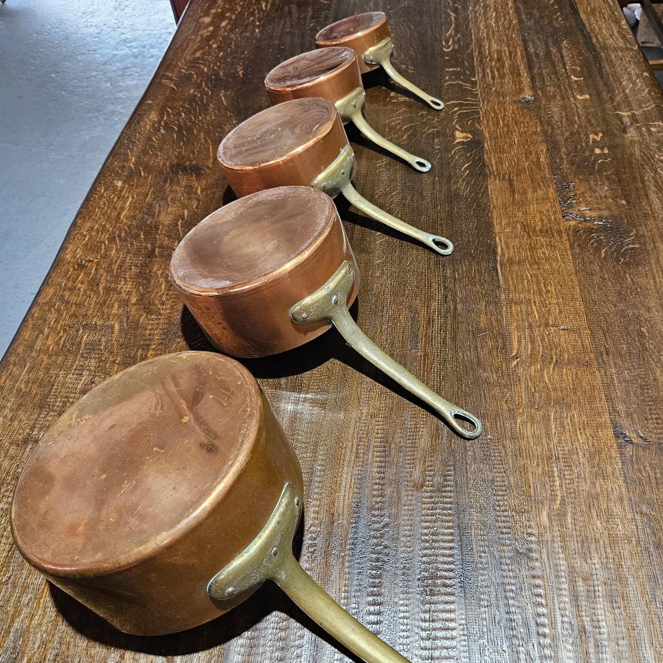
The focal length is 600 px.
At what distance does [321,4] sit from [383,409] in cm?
131

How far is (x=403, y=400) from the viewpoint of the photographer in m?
0.76

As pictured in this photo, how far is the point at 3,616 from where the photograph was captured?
0.62m

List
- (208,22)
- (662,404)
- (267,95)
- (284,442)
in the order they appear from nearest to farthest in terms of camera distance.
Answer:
(284,442), (662,404), (267,95), (208,22)

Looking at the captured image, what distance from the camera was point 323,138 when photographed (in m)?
0.89

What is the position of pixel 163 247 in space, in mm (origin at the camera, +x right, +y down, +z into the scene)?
(-278, -138, 990)

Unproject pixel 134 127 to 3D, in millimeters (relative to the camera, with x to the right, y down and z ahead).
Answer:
(-406, -421, 1236)

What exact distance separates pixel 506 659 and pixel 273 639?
0.22m

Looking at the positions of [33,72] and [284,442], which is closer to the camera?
[284,442]

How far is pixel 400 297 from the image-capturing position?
34.7 inches

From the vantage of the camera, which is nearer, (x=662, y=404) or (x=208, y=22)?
(x=662, y=404)

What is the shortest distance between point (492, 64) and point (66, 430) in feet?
3.76

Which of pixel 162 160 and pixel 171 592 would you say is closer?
pixel 171 592

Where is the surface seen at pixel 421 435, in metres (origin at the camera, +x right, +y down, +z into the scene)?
(0.11, 0.12, 0.72)

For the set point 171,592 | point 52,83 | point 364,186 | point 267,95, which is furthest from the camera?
point 52,83

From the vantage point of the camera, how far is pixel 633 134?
3.38 feet

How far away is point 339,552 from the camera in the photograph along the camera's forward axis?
636 millimetres

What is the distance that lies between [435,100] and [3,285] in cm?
166

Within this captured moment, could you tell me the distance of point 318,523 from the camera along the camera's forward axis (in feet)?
2.17

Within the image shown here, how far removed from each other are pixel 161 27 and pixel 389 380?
137 inches

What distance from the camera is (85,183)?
8.25ft

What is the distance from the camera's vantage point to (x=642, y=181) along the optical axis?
95cm

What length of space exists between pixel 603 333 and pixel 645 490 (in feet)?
0.72
